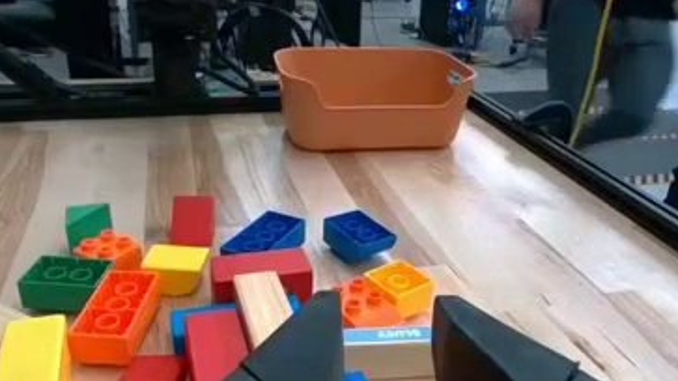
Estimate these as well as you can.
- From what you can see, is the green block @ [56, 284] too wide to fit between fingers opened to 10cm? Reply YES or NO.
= NO
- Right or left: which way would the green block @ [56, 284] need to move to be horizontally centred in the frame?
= right
